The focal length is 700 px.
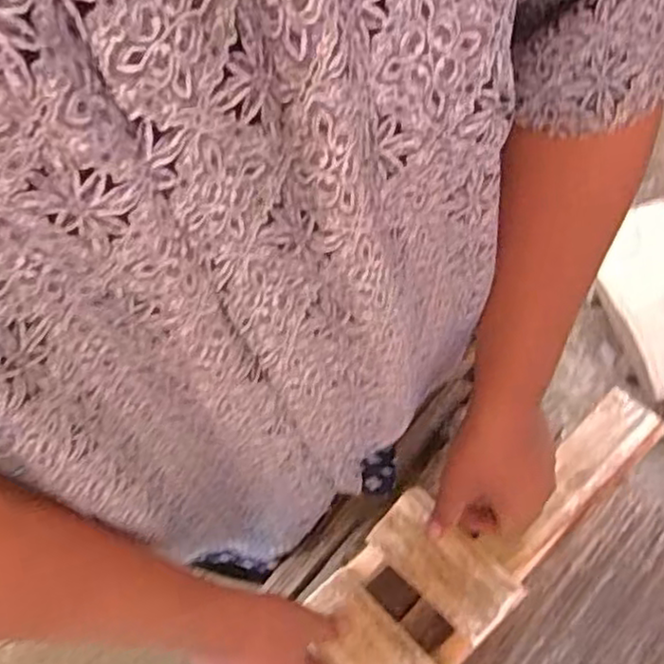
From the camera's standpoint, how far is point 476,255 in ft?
1.115

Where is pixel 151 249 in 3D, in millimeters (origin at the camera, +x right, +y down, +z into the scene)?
(-53, -23, 214)

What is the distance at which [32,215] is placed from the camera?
202 mm

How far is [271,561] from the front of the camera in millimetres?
599

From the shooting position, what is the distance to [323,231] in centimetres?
23.7

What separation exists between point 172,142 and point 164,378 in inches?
4.19

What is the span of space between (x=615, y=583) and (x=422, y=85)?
48.1cm

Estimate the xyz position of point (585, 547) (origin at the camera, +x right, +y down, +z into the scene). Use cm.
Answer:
(21.9, 18.5, 56.7)

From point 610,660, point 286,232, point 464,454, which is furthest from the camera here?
point 610,660

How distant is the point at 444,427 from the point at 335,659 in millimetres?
232

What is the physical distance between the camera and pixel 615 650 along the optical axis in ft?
1.738

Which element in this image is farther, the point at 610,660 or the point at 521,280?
the point at 610,660

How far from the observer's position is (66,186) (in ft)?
0.619

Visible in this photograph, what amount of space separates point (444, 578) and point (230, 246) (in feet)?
1.244

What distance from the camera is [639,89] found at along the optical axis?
30.6 cm

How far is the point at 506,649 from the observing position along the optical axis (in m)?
0.544

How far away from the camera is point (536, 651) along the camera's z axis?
54.0 cm

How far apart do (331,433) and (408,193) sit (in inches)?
5.70

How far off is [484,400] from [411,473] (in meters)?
0.201

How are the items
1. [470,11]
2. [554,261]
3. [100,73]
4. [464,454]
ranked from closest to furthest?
[100,73] → [470,11] → [554,261] → [464,454]

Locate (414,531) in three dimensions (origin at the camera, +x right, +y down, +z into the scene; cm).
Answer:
(6.7, 16.4, 55.0)

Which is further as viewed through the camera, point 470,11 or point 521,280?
point 521,280

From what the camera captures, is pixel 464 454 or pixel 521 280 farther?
pixel 464 454
